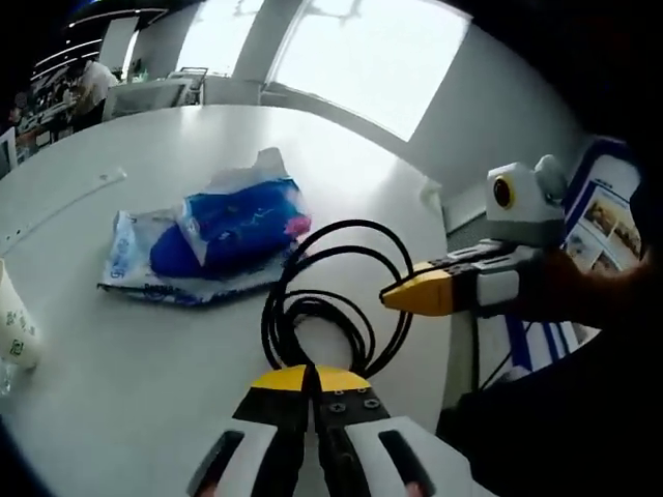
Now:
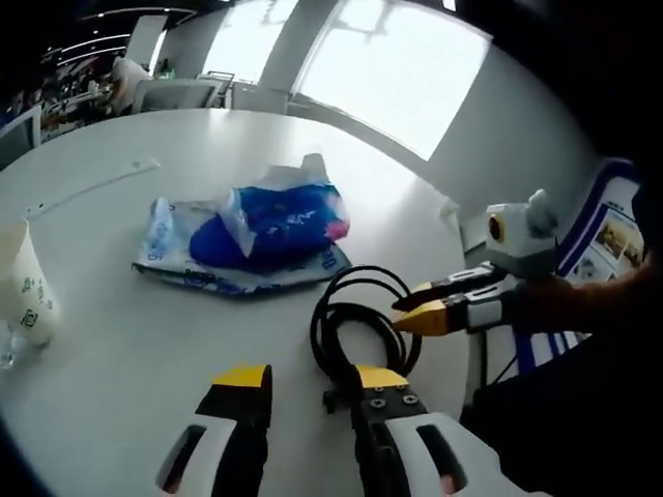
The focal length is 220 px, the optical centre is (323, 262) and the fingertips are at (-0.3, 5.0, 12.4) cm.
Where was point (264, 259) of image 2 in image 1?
[220, 265]
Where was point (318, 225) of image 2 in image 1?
[277, 223]
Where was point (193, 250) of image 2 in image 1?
[153, 262]
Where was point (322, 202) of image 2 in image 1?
[282, 197]
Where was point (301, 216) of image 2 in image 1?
[257, 217]
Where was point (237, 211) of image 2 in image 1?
[188, 221]
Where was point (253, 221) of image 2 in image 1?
[205, 229]
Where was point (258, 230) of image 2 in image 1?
[209, 238]
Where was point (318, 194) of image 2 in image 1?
[277, 189]
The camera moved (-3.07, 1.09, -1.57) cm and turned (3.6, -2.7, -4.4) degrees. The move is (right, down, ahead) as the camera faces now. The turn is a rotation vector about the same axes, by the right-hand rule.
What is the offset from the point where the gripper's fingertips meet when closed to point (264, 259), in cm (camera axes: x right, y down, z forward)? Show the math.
Match in image 1: (220, 265)
Lens distortion: too large to triangulate
Estimated depth ≈ 22.5 cm
Right of the camera ≈ -6.2 cm
Down from the camera ≈ -0.3 cm
From the fingertips = (right, down, depth) − fingertips = (-6.2, -0.3, 22.5) − (-0.3, 5.0, 12.4) = (-5.9, -5.3, 10.1) cm
Would the fingertips close on that exact spot? no
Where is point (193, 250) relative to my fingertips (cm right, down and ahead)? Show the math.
Match in image 1: (153, 262)
Lens distortion: too large to triangulate
Estimated depth ≈ 20.1 cm
Right of the camera ≈ -13.6 cm
Down from the camera ≈ -1.3 cm
From the fingertips = (right, down, depth) − fingertips = (-13.6, -1.3, 20.1) − (-0.3, 5.0, 12.4) = (-13.3, -6.3, 7.7) cm
Would the fingertips close on that exact spot? no
